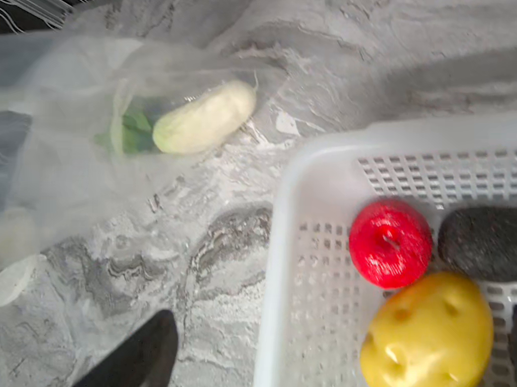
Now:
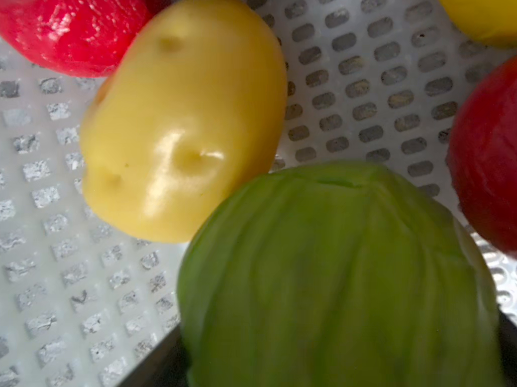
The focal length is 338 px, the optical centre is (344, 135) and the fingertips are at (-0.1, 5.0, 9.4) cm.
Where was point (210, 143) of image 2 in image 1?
[455, 371]
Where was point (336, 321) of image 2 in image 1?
out of view
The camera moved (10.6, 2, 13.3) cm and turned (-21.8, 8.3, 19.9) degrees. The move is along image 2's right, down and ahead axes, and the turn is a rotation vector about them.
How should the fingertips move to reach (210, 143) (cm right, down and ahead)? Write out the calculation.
Match in image 1: (455, 371)
Lens distortion: small
With the camera's turn undone = (455, 371) rotated by (21.8, -8.3, -19.9) degrees = (432, 177)
Parallax in x = 432 - 210 = 222 px
Pixels from centre = 432 - 344 = 88 px
Depth = (focal length × move right - pixels from centre × move ahead) / parallax = (338 × 10.6 - 88 × 13.3) / 222 = (3582.8 - 1170.4) / 222 = 2412.4 / 222 = 10.9 cm
Right of the camera = (x - centre x) × depth / focal length = (210 - 344) × 10.9 / 338 = -4.3 cm
Down from the camera = (y - centre y) × depth / focal length = (143 - 135) × 10.9 / 338 = 0.3 cm
From the fingertips = (right, down, depth) - fingertips = (-4.3, 0.3, 10.9) - (-0.1, 5.0, 9.4) = (-4.2, -4.7, 1.5) cm
Between the fingers? no
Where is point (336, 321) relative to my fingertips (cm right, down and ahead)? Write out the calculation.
Match in image 1: out of view, so can't triangulate
Estimated depth ≈ 6.0 cm
Right of the camera ≈ -0.1 cm
Down from the camera ≈ 3.1 cm
From the fingertips = (right, down, depth) - fingertips = (-0.1, 3.1, 6.0) - (-0.1, 5.0, 9.4) = (0.0, -1.9, -3.4) cm
Between the fingers? no
